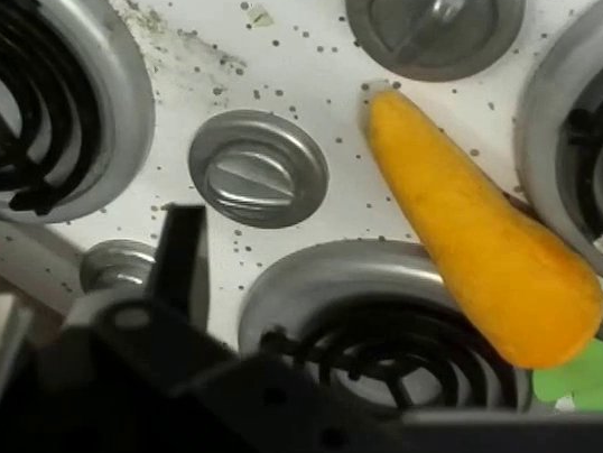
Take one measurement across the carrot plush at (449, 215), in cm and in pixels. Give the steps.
True size ≈ 10.1 cm
Edges: (367, 133), (583, 349)
Size in pixels = √((583 - 367)² + (349 - 133)²) = 305 px
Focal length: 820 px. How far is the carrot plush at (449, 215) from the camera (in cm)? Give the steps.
Depth = focal length · true size / size in pixels = 820 · 10.1 / 305 = 27.2 cm
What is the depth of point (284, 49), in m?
0.279
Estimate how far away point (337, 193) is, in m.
0.310
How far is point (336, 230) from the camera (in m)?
0.322
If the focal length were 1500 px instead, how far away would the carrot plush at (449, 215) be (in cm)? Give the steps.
Depth = focal length · true size / size in pixels = 1500 · 10.1 / 305 = 49.7 cm
